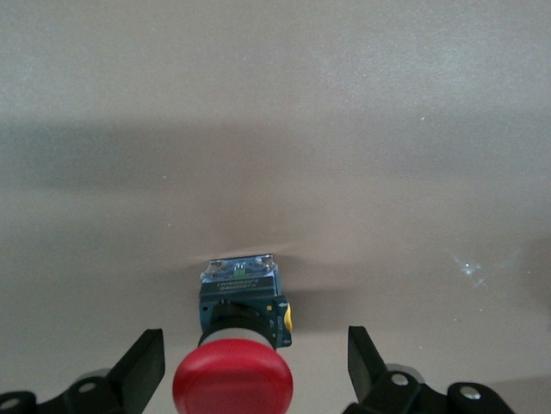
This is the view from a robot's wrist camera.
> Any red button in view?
Yes.
